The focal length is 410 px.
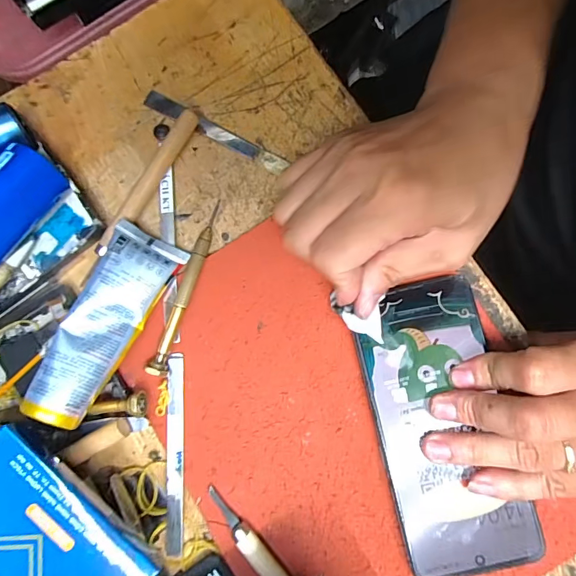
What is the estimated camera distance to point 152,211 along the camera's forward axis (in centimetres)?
26.6

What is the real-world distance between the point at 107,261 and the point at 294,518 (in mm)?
181

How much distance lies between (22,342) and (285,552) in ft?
0.64

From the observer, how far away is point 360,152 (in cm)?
19.4

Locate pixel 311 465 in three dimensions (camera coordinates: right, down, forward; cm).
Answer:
(1.4, 10.3, 24.0)

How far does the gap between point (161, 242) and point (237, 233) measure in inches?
1.85

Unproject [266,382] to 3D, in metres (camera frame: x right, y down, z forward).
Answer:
(-0.013, 0.056, 0.246)

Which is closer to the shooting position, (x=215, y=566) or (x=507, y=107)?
(x=507, y=107)

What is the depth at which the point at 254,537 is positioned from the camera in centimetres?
22.7

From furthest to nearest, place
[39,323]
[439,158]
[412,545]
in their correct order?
[39,323]
[412,545]
[439,158]

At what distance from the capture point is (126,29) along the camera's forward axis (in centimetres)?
28.0

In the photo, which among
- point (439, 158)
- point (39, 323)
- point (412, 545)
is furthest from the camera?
point (39, 323)

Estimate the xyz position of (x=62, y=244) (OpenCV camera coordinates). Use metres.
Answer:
(-0.143, -0.028, 0.260)

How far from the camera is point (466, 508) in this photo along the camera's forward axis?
0.734ft

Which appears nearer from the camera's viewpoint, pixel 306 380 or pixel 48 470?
pixel 48 470

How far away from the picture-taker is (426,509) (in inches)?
8.87

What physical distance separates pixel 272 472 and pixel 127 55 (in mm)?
284

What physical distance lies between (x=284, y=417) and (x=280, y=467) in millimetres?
28

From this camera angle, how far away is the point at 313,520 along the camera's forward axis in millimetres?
235

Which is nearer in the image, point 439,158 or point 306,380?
point 439,158

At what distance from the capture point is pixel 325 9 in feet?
1.57

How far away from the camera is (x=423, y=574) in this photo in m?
0.22

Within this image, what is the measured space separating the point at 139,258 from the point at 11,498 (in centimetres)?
12.9
